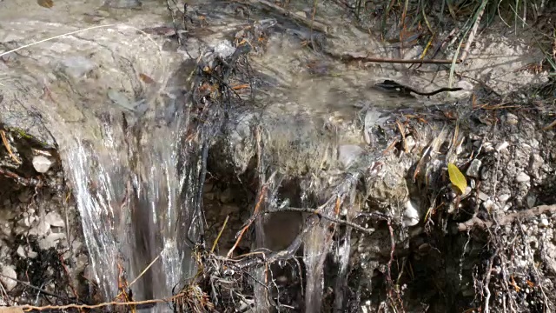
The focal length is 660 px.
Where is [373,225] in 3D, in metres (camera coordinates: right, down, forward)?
(0.40, 0.29, 2.78)

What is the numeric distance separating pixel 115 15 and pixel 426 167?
1.80 m

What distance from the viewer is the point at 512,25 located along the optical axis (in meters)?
3.38

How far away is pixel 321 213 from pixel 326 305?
0.48 m

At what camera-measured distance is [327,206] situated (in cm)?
262

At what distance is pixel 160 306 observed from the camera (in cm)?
288

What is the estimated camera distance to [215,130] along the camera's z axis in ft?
9.20

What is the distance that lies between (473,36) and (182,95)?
1.51 m

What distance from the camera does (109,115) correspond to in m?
2.78

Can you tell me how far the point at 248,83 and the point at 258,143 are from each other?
476 mm

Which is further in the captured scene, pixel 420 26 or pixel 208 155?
pixel 420 26

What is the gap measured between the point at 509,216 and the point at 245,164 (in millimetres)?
1082

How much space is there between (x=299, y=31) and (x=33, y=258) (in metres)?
1.73

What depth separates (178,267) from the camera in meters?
2.85

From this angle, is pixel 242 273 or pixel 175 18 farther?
pixel 175 18

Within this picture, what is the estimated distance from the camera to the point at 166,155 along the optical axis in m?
2.78

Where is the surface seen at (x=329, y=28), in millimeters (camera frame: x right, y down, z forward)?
(276, -683, 3520)

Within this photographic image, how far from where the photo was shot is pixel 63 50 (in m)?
3.02

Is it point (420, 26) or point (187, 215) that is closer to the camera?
point (187, 215)

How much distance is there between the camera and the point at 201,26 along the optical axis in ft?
11.3

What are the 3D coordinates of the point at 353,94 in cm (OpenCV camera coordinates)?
(35, -29, 307)
